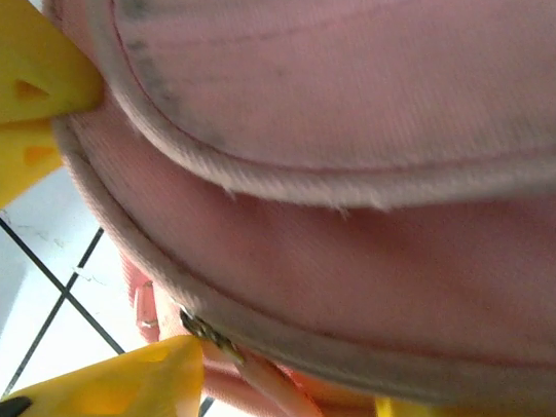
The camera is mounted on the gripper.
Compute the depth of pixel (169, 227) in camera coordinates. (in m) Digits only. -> 0.068
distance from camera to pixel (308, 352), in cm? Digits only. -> 5.9
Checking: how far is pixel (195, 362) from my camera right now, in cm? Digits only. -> 9.1
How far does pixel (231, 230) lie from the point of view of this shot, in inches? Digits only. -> 2.6
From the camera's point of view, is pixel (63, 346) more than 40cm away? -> No
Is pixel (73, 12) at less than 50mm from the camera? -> No
